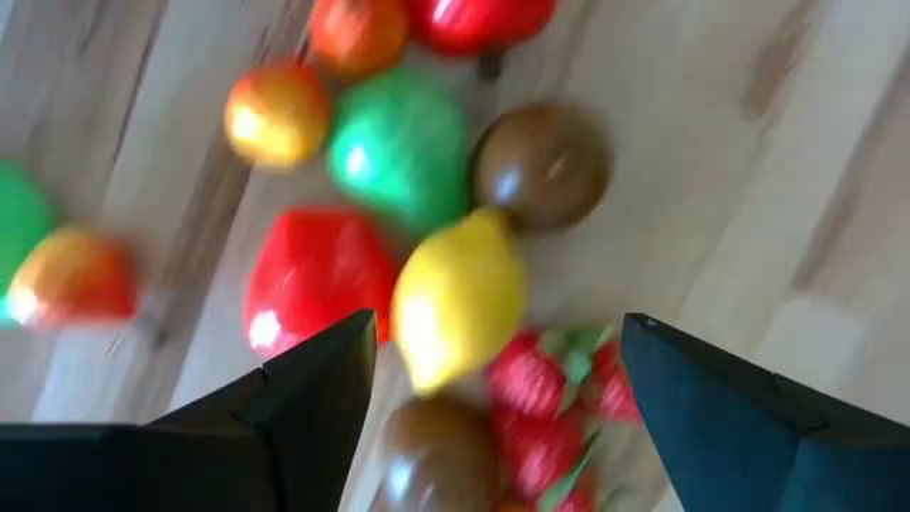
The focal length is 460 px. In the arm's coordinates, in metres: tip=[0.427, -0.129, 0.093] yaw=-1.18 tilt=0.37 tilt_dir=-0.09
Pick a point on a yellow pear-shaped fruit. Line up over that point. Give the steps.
Yellow pear-shaped fruit: pixel (462, 285)
Spot straight below the gripper: (469, 317)
Error right in the picture ≈ -0.001 m
Error up in the picture ≈ 0.010 m
Picture right, in the arm's axes = (cos(yaw), sin(yaw)) = (cos(-1.18), sin(-1.18)) = (0.381, -0.925)
Picture up, in the arm's axes = (-sin(yaw), cos(yaw)) = (0.925, 0.381)
Move = error right * picture right + error up * picture up = -0.001 * (0.381, -0.925) + 0.010 * (0.925, 0.381) = (0.009, 0.005) m
Target = tip + move = (0.427, -0.129) + (0.009, 0.005) = (0.436, -0.124) m
Length of the move = sqrt(0.009^2 + 0.005^2) = 0.010 m
Lined up to begin with (within 0.02 m)? 0.010 < 0.02, so yes
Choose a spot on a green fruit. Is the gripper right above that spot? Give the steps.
Green fruit: pixel (400, 130)
Spot straight below the gripper: (469, 317)
Error right in the picture ≈ -0.021 m
Error up in the picture ≈ 0.060 m
Picture right, in the arm's axes = (cos(yaw), sin(yaw)) = (cos(-1.18), sin(-1.18)) = (0.381, -0.925)
Picture up, in the arm's axes = (-sin(yaw), cos(yaw)) = (0.925, 0.381)
Move = error right * picture right + error up * picture up = -0.021 * (0.381, -0.925) + 0.060 * (0.925, 0.381) = (0.047, 0.042) m
Target = tip + move = (0.427, -0.129) + (0.047, 0.042) = (0.474, -0.087) m
Length of the move = sqrt(0.047^2 + 0.042^2) = 0.063 m
Lined up (within 0.02 m)? 0.063 >= 0.02, so no
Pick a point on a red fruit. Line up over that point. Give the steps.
Red fruit: pixel (465, 27)
Spot straight below the gripper: (469, 317)
Error right in the picture ≈ 0.001 m
Error up in the picture ≈ 0.094 m
Picture right, in the arm's axes = (cos(yaw), sin(yaw)) = (cos(-1.18), sin(-1.18)) = (0.381, -0.925)
Picture up, in the arm's axes = (-sin(yaw), cos(yaw)) = (0.925, 0.381)
Move = error right * picture right + error up * picture up = 0.001 * (0.381, -0.925) + 0.094 * (0.925, 0.381) = (0.087, 0.035) m
Target = tip + move = (0.427, -0.129) + (0.087, 0.035) = (0.514, -0.094) m
Length of the move = sqrt(0.087^2 + 0.035^2) = 0.094 m
Lined up to begin with (within 0.02 m)? 0.094 >= 0.02, so no
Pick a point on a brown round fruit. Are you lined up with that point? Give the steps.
Brown round fruit: pixel (542, 157)
Spot straight below the gripper: (469, 317)
Error right in the picture ≈ 0.024 m
Error up in the picture ≈ 0.052 m
Picture right, in the arm's axes = (cos(yaw), sin(yaw)) = (cos(-1.18), sin(-1.18)) = (0.381, -0.925)
Picture up, in the arm's axes = (-sin(yaw), cos(yaw)) = (0.925, 0.381)
Move = error right * picture right + error up * picture up = 0.024 * (0.381, -0.925) + 0.052 * (0.925, 0.381) = (0.057, -0.002) m
Target = tip + move = (0.427, -0.129) + (0.057, -0.002) = (0.484, -0.131) m
Length of the move = sqrt(0.057^2 + (-0.002)^2) = 0.057 m
Lined up (within 0.02 m)? 0.057 >= 0.02, so no
